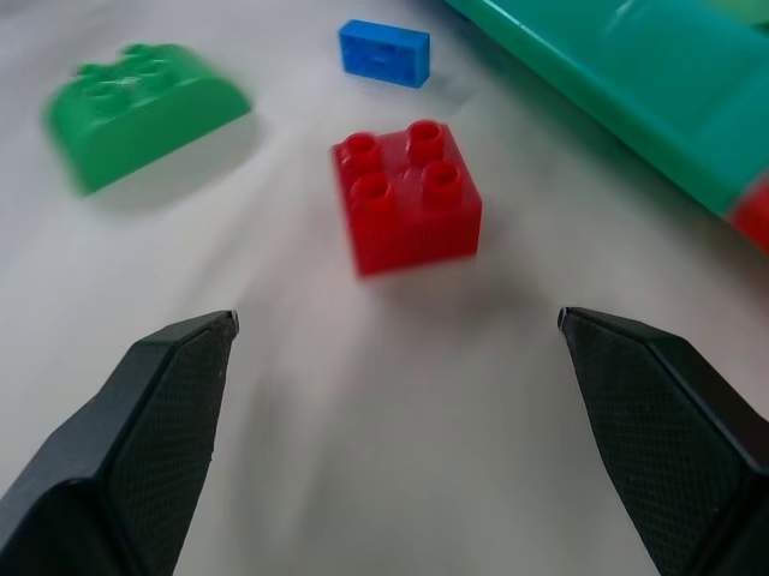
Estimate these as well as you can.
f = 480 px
The longest measurement of the green brick at column 143, row 111 is around 5.4 centimetres.
To grasp the green brick at column 143, row 111, the gripper must open about 3.4 centimetres.
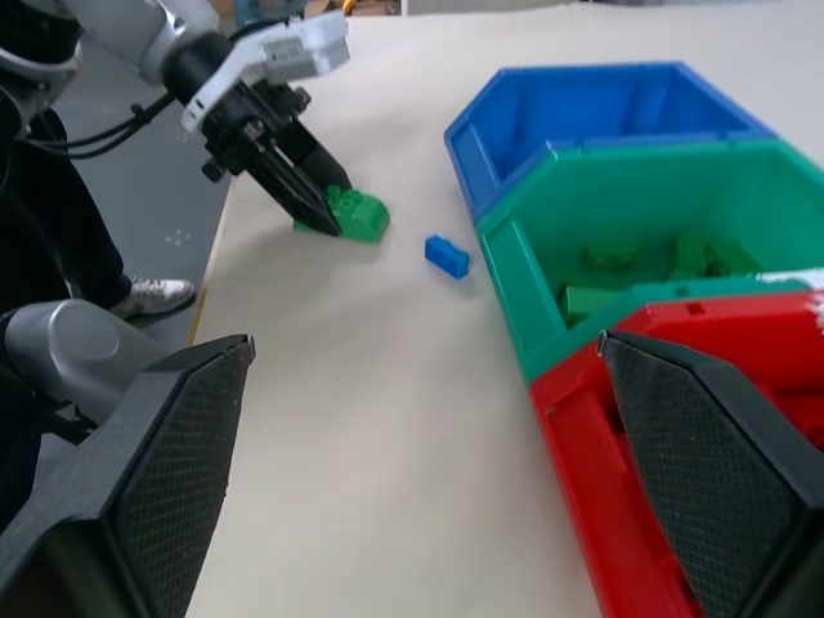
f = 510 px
To grasp the green block at column 348, row 214, the gripper must open about 4.0 centimetres.
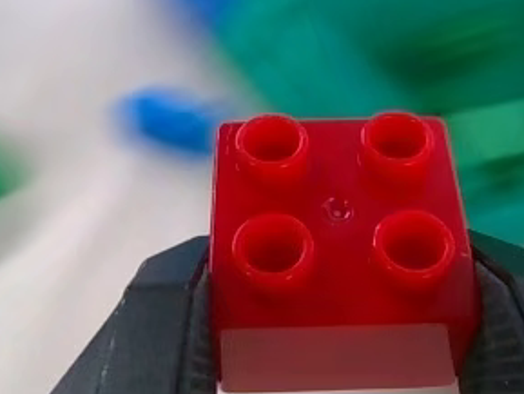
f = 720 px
To grasp the red brick, the gripper must open about 3.1 centimetres.
